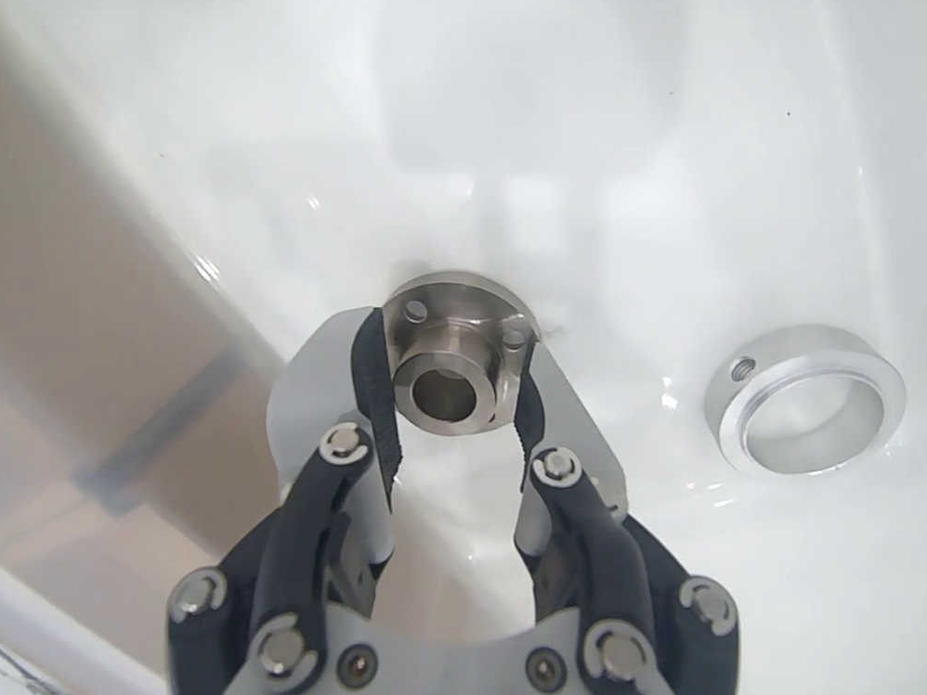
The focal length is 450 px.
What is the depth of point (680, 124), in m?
0.103
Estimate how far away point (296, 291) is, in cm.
14.4
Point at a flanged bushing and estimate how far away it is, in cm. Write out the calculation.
Location: (465, 301)
Endpoints: (452, 271), (475, 433)
Apparent size = √((475 - 452)² + (433 - 271)²) = 164 px
Actual size ≈ 4.9 cm
Depth = focal length × actual size / apparent size = 450 × 4.9 / 164 = 13.4 cm
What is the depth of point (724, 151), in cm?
10.4
